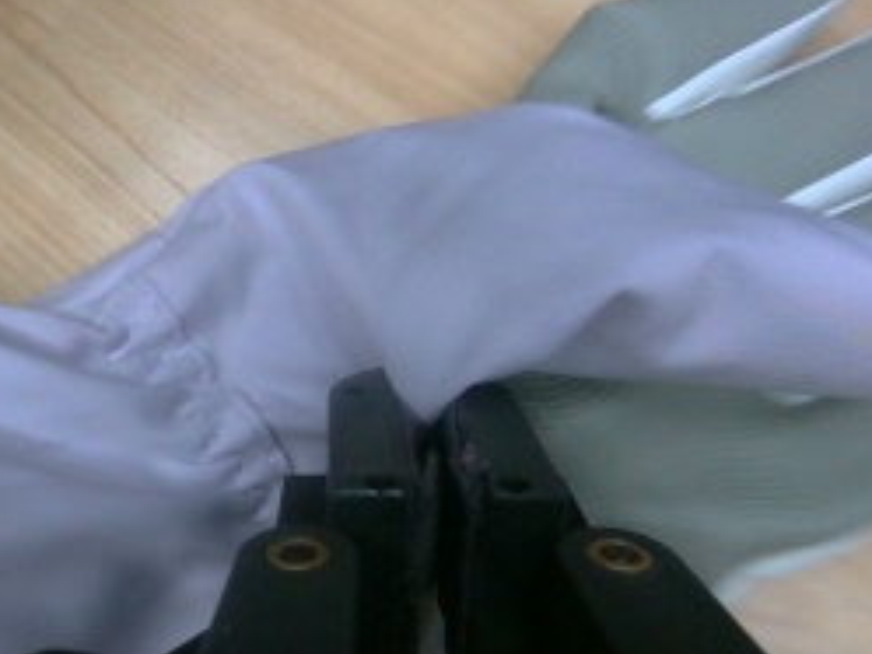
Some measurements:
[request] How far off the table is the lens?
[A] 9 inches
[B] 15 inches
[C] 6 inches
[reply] C
